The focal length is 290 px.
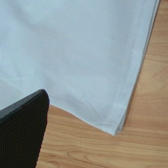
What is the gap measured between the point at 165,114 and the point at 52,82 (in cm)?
13.6

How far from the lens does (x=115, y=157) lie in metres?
0.32

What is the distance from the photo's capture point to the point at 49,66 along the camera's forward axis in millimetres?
338

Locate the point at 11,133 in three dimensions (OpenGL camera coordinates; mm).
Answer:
(-25, -18, -111)

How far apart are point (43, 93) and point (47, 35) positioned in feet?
0.63

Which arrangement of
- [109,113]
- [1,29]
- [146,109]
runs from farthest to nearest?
[1,29], [109,113], [146,109]

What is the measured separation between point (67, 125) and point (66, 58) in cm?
7.9

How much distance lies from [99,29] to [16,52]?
0.386ft

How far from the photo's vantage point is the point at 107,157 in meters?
0.33

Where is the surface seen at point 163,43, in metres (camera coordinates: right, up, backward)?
(0.074, 0.037, -0.256)

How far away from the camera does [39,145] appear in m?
0.14

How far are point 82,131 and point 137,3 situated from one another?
15.8 cm

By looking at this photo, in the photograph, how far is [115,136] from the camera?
31.2cm

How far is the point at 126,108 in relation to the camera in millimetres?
296

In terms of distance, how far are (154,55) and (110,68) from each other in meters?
0.05

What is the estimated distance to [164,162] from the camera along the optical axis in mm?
288

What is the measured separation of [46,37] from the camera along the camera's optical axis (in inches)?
12.98

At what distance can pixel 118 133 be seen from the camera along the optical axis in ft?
1.02

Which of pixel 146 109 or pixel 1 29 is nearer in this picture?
pixel 146 109

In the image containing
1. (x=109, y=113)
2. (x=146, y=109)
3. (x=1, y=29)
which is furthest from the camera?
(x=1, y=29)

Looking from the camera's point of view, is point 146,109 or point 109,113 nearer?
point 146,109

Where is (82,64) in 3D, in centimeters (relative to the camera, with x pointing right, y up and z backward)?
(-0.1, 2.1, -31.2)
